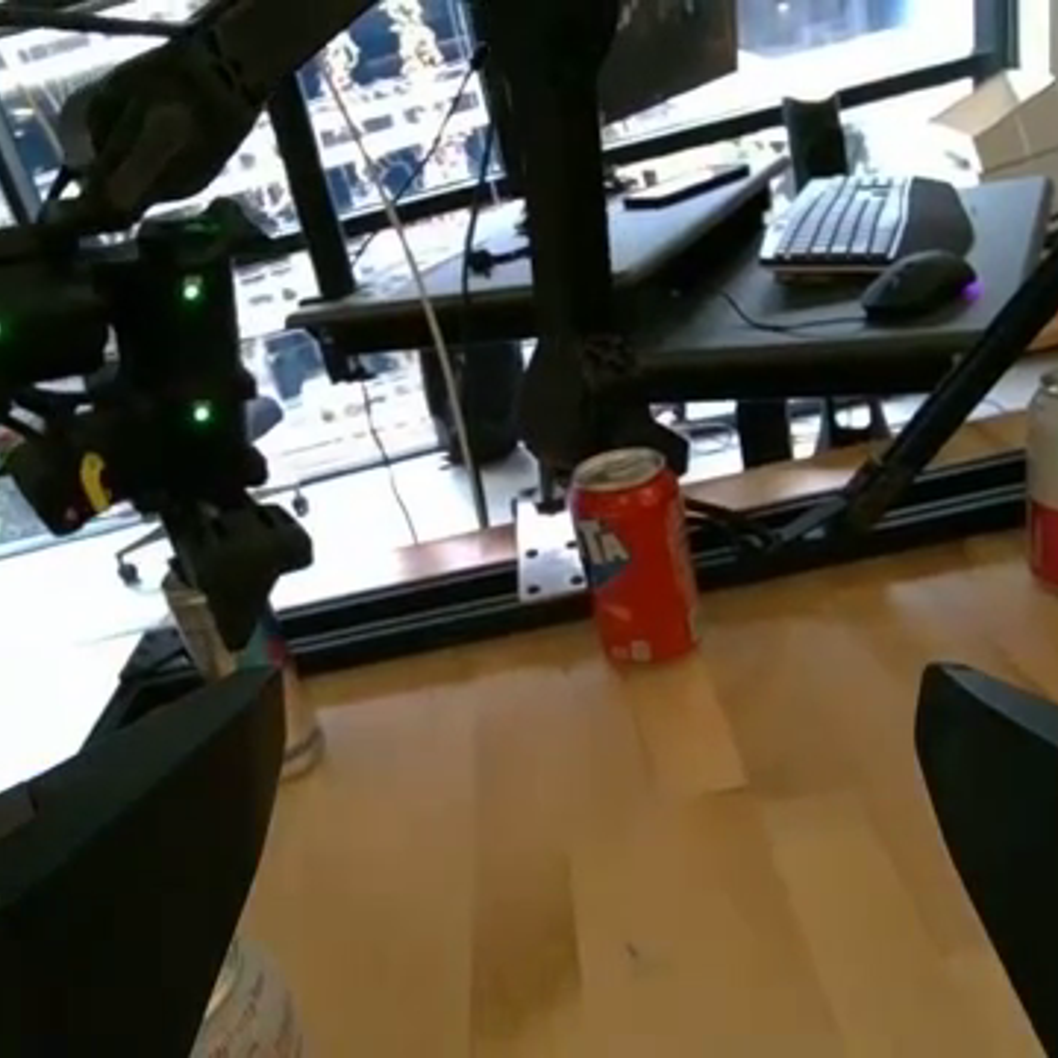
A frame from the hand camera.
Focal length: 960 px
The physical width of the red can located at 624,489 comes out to 6.1 centimetres.
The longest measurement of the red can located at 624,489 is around 12.6 centimetres.
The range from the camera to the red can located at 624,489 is 52.4 centimetres.
